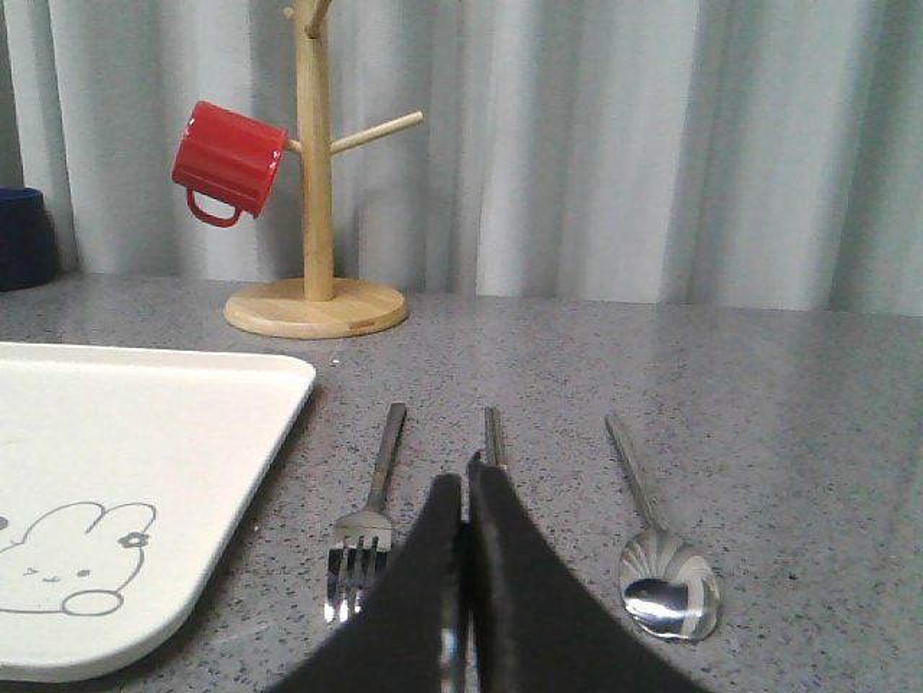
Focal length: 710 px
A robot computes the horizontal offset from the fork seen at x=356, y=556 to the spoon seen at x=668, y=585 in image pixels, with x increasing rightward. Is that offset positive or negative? positive
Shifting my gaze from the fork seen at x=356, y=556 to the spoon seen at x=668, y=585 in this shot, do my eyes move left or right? right
